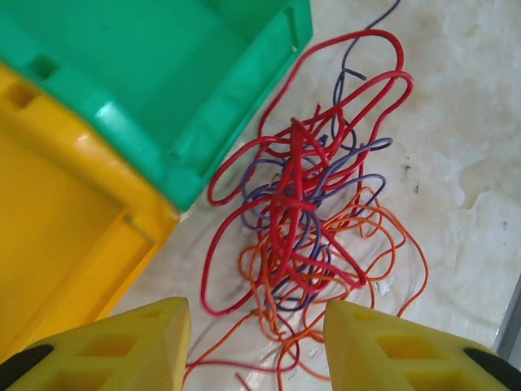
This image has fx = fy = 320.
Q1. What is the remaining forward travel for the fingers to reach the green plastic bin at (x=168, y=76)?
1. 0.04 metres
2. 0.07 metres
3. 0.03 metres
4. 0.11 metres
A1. 4

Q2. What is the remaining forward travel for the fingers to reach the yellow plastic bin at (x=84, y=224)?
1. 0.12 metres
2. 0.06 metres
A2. 2

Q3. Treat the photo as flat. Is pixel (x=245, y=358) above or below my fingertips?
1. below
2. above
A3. 1

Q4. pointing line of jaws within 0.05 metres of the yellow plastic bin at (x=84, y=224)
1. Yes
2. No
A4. 2

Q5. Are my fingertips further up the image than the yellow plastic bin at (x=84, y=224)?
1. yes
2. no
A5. 2

